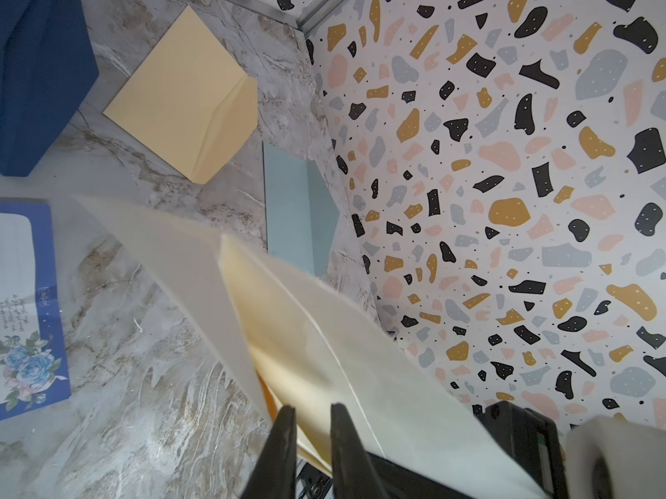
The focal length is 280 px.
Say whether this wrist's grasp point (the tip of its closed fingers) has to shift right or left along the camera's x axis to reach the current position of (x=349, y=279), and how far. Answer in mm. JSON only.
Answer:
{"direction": "right", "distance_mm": 39}

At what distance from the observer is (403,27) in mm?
557

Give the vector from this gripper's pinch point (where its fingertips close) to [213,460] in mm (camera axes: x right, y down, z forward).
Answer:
(-147, 199, 245)

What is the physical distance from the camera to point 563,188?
512mm

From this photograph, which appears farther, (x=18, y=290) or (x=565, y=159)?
(x=565, y=159)

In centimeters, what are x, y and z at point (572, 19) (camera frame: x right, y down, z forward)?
(35.2, -31.9, 45.3)

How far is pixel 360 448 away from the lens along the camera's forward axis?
0.071 metres

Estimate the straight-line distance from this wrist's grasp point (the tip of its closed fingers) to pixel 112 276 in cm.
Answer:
29.7

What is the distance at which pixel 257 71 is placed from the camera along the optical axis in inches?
19.13

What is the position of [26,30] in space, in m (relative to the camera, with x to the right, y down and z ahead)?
(-0.293, -0.197, 0.256)

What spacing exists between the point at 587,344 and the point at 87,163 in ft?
2.707

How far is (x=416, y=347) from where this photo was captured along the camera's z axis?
0.737 metres

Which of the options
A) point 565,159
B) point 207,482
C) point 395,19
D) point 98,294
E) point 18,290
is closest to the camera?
point 18,290

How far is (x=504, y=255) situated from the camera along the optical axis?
0.584m

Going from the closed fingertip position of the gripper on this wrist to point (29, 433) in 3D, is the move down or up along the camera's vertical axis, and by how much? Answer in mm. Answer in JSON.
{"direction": "down", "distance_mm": 95}

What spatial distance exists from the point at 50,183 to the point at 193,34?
27.7 cm

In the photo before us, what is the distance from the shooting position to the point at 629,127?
18.04 inches

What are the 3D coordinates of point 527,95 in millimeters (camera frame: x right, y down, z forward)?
(323, -241, 501)

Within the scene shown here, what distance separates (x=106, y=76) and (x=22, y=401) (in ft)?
1.027

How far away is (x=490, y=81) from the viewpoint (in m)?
0.518

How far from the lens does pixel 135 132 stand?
317 millimetres

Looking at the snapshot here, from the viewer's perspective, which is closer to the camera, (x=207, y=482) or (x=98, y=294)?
(x=98, y=294)

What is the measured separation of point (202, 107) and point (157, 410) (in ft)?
1.213

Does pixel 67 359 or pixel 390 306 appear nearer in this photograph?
pixel 67 359

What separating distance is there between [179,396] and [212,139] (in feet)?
1.054

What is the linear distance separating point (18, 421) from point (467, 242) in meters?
0.692

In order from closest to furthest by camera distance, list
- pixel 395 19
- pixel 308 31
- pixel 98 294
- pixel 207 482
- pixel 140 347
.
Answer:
pixel 98 294 < pixel 140 347 < pixel 207 482 < pixel 395 19 < pixel 308 31
